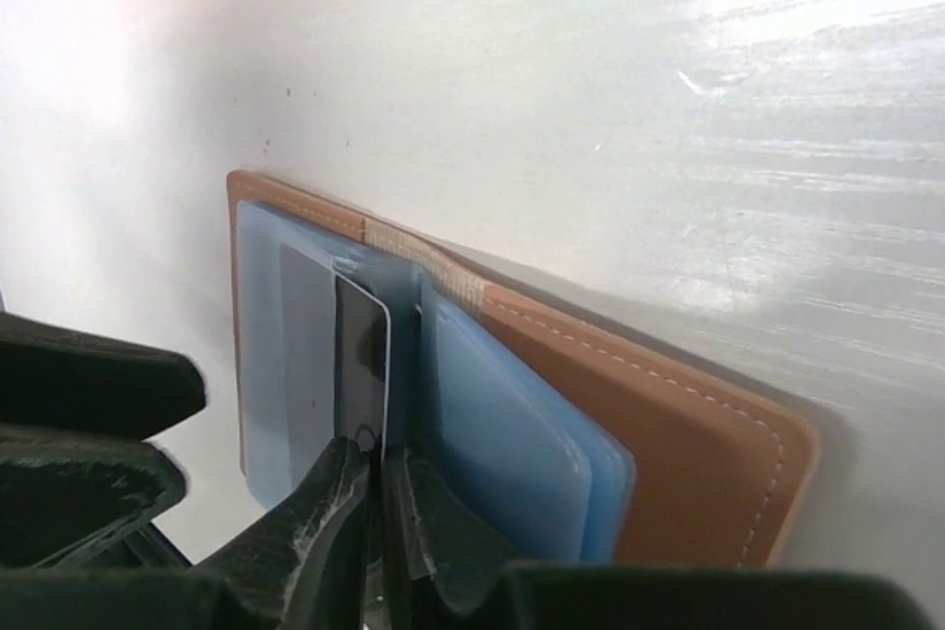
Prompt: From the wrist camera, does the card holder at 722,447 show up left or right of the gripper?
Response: right

